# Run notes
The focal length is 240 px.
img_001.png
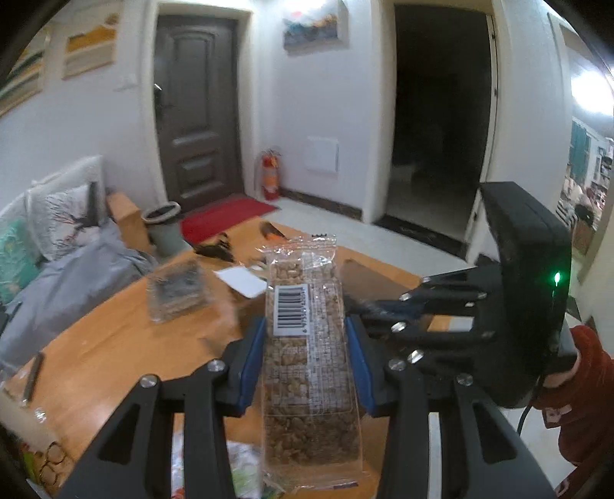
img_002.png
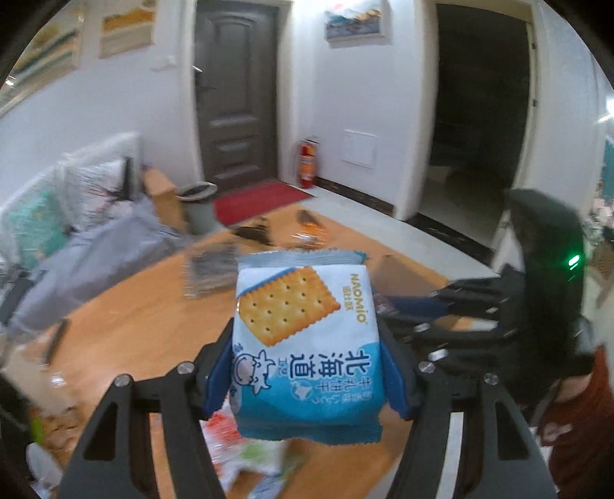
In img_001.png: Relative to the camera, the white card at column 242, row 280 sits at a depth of 43 centimetres.
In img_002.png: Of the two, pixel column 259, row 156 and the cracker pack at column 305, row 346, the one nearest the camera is the cracker pack at column 305, row 346.
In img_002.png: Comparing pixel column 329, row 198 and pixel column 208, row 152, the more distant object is pixel column 329, row 198.
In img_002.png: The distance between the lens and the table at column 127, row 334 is 38 centimetres.
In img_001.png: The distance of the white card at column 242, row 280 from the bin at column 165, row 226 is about 123 centimetres.
